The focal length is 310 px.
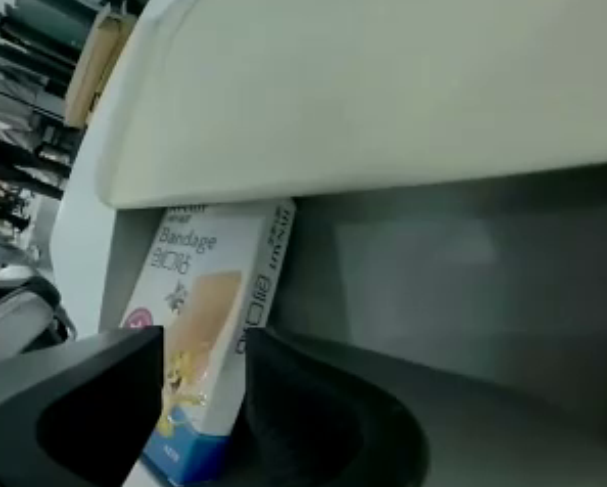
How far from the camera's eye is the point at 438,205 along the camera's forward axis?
4.54 inches

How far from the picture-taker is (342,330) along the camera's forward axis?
5.16 inches

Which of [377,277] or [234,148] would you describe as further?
[377,277]

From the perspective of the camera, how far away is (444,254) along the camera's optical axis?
11.3 centimetres

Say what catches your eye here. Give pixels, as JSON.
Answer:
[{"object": "package", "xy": [211, 279]}]

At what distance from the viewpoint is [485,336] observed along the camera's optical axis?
0.334ft

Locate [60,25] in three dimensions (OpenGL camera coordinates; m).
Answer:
(-1.354, 1.233, -1.142)

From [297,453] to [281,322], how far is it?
6.7 centimetres

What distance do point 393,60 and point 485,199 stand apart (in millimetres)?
60

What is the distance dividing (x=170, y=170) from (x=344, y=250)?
8.1 cm

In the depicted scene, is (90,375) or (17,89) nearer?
(90,375)

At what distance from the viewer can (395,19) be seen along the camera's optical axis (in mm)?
72

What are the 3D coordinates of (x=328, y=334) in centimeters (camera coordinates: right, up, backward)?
(1.1, -3.8, -13.4)

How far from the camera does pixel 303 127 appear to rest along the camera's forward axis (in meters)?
0.09

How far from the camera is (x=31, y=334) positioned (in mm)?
135

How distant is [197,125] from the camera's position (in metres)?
0.12

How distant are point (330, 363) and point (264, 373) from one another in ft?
0.07

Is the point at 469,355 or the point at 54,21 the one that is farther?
the point at 54,21
